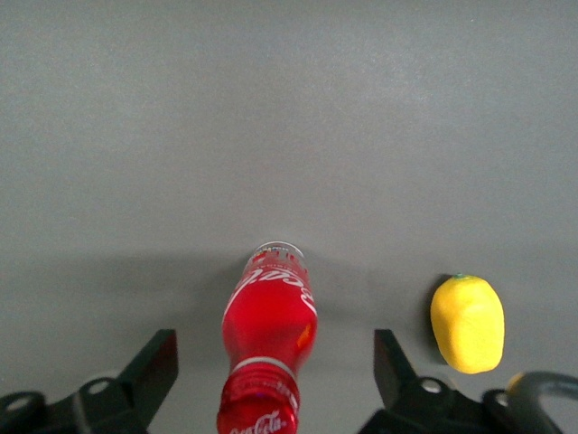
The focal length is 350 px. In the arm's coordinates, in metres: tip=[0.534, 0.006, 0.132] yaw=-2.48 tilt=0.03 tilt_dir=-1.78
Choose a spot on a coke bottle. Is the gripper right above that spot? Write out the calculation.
Coke bottle: at (269, 318)
Where the gripper would land: (271, 336)
Error right in the picture ≈ -0.001 m
Error up in the picture ≈ 0.004 m
Picture right, in the arm's axes = (cos(yaw), sin(yaw)) = (cos(-2.48), sin(-2.48)) = (-0.789, -0.614)
Picture up, in the arm's axes = (-sin(yaw), cos(yaw)) = (0.614, -0.789)
Move = error right × picture right + error up × picture up = -0.001 × (-0.789, -0.614) + 0.004 × (0.614, -0.789) = (0.003, -0.003) m
Target = tip + move = (0.534, 0.006) + (0.003, -0.003) = (0.537, 0.003) m
Distance to move = √(0.003² + (-0.003)²) = 0.004 m
Lined up (within 0.02 m)? 0.004 < 0.02, so yes
